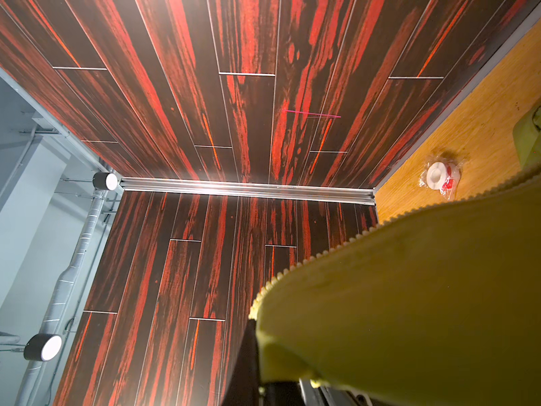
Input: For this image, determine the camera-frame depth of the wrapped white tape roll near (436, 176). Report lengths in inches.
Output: 19.4 in.
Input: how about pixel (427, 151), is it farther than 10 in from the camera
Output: Yes.
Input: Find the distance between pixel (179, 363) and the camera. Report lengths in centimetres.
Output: 64.7 cm.
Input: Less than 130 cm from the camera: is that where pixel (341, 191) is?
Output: Yes.
